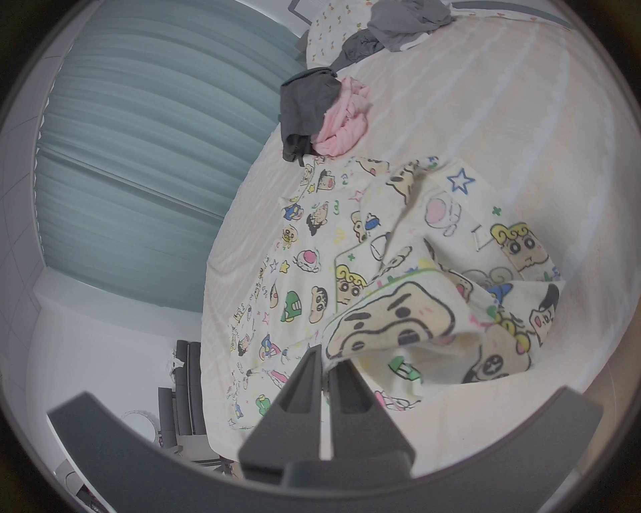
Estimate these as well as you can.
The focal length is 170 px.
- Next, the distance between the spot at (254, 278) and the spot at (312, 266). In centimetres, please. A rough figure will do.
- Straight line: 23 centimetres.
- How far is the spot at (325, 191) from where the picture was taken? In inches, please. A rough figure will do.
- The spot at (325, 191) sits about 11 inches away.
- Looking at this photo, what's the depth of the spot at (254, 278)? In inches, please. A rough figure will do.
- Roughly 17 inches from the viewpoint.
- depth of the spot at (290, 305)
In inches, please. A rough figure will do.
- About 10 inches from the camera.
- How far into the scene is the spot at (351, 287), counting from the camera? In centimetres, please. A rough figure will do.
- It's roughly 18 centimetres from the lens.
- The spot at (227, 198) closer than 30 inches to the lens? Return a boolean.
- false
